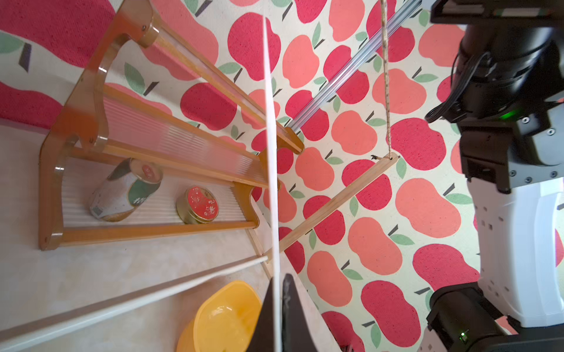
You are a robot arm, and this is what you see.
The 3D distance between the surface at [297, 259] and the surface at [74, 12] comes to 84.7 centimetres.
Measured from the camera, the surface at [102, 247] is 31.4 centimetres away.
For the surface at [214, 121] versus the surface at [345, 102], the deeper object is the surface at [345, 102].
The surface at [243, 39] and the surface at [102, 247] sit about 50.6 centimetres from each other.
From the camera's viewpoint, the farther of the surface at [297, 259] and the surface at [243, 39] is the surface at [297, 259].
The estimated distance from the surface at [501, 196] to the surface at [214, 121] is 63.9 centimetres.
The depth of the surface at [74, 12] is 31.0 centimetres.
